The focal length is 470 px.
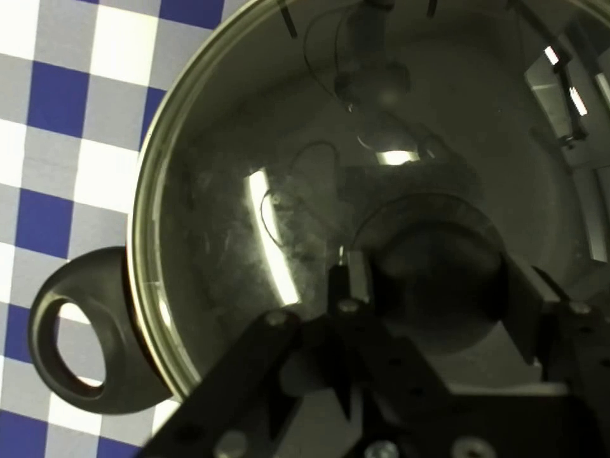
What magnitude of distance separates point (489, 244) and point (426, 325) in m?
0.035

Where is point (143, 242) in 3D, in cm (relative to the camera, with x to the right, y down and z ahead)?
(-7.0, 0.6, 21.0)

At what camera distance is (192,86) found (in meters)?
0.203

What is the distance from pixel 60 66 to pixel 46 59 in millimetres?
10

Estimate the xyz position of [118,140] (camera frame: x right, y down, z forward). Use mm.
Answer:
(-124, -59, 325)

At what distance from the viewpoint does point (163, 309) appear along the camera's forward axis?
210mm

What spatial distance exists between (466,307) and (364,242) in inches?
1.69

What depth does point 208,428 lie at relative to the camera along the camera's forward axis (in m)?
0.087

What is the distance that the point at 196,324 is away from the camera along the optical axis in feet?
0.705

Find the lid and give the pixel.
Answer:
(447, 107)

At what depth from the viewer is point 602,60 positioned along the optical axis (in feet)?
0.615

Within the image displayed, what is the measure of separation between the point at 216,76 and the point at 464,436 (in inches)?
6.87

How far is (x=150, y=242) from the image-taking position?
8.33 inches

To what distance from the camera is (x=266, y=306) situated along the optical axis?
223mm

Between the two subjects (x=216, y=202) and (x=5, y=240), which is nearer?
(x=216, y=202)

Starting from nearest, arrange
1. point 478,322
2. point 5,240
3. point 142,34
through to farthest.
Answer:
point 478,322 < point 142,34 < point 5,240

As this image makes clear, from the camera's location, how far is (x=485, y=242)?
15.6cm

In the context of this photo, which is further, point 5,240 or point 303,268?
point 5,240

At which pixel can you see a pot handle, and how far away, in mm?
(133,360), 228 mm
